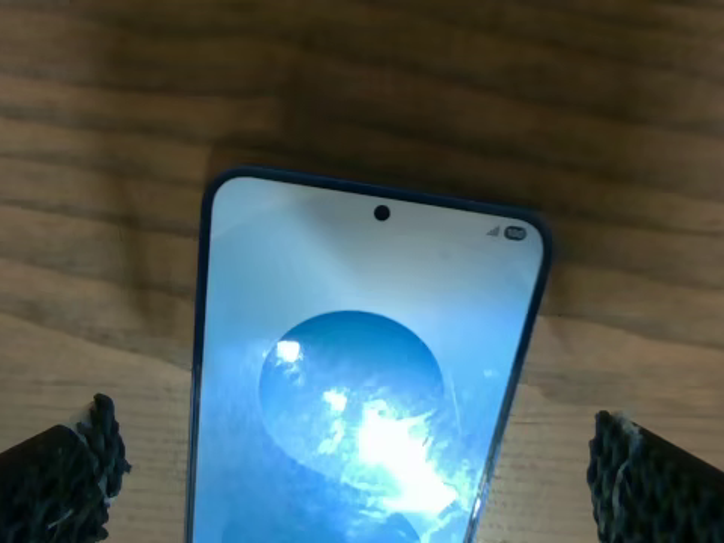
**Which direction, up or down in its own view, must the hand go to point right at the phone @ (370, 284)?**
up

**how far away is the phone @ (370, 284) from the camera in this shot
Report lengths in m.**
0.107

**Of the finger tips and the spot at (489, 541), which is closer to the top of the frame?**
the finger tips

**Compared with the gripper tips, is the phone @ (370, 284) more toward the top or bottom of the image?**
top

